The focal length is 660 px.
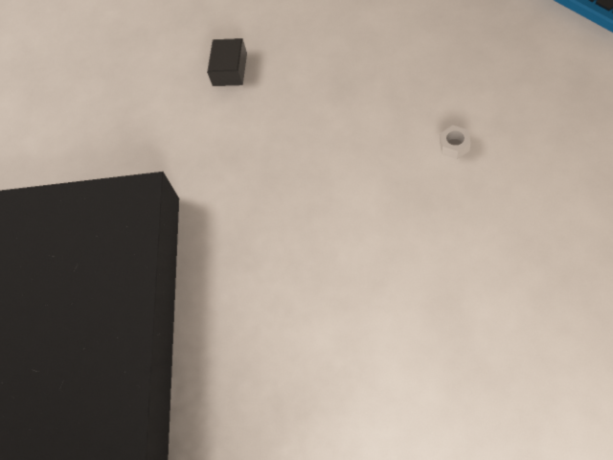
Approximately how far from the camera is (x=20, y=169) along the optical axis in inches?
26.59

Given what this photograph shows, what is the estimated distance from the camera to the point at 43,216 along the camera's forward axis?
584mm

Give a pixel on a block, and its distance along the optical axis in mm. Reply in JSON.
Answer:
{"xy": [227, 62], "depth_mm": 672}

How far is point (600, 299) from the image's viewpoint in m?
0.537

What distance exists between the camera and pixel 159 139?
67.0 cm

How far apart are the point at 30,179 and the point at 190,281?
214mm

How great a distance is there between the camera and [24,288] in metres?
0.553

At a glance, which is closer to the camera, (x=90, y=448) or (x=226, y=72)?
(x=90, y=448)

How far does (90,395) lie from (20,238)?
16.4 centimetres

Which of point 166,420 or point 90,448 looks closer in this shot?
point 90,448

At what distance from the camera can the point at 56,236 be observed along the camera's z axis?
1.879ft

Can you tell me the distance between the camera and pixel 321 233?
23.52 inches

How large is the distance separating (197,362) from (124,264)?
0.337ft

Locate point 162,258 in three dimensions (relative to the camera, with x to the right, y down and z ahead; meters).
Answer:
(-0.123, 0.024, 0.562)

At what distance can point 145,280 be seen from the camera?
1.778 feet

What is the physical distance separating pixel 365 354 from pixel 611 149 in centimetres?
29.3

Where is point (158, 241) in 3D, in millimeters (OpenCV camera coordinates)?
(-125, 10, 557)

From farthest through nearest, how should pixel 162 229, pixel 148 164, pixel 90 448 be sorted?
pixel 148 164 > pixel 162 229 > pixel 90 448
